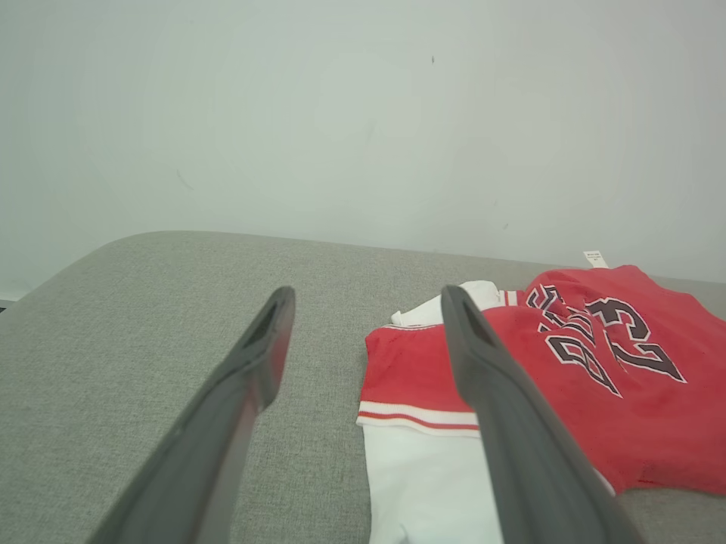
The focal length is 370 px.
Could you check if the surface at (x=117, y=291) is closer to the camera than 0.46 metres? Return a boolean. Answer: True
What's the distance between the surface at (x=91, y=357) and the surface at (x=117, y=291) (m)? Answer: I get 0.10 metres.
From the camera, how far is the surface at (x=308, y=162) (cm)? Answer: 63 centimetres.
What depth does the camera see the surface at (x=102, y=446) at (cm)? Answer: Its depth is about 21 centimetres.
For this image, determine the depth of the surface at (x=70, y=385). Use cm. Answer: Depth: 25 centimetres.
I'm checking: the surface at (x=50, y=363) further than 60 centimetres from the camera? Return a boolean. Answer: False
